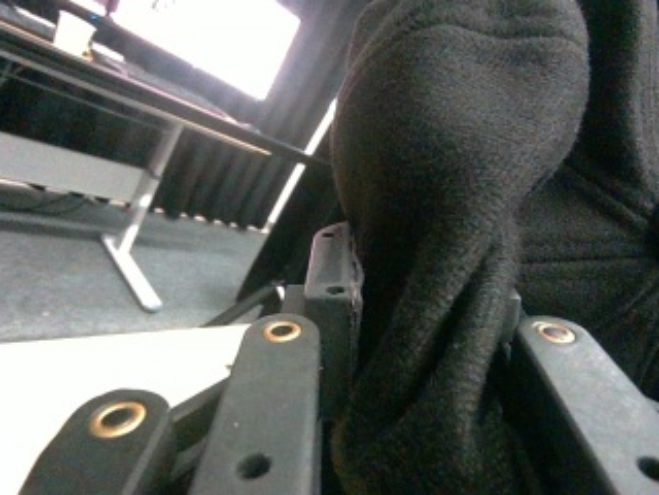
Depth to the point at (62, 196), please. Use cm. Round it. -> 209 cm or so.
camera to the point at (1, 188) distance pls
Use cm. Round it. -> About 190 cm from the camera.
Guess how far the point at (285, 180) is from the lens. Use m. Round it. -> Depth: 2.64 m.
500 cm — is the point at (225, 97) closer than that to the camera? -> yes
